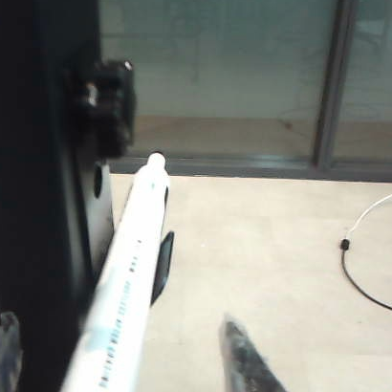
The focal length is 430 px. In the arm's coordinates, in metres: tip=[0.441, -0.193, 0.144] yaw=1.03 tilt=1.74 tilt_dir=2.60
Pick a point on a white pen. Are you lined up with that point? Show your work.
White pen: at (134, 273)
Where the gripper would land if lowered vertically: (119, 345)
Error right in the picture ≈ 0.001 m
Error up in the picture ≈ 0.023 m
Picture right, in the arm's axes = (cos(yaw), sin(yaw)) = (cos(1.03), sin(1.03)) = (0.515, 0.857)
Picture up, in the arm's axes = (-sin(yaw), cos(yaw)) = (-0.857, 0.515)
Move = error right × picture right + error up × picture up = 0.001 × (0.515, 0.857) + 0.023 × (-0.857, 0.515) = (-0.019, 0.013) m
Goal = tip + move = (0.441, -0.193) + (-0.019, 0.013) = (0.422, -0.180) m
Length of the move = √((-0.019)² + 0.013²) = 0.023 m
Lined up (within 0.02 m)? 0.023 ≥ 0.02, so no
